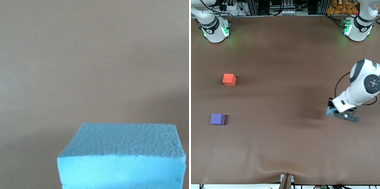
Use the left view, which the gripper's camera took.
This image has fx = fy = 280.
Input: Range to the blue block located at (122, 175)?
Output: 11.8 cm
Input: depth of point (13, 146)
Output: 30.3 cm
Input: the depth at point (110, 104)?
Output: 29.4 cm
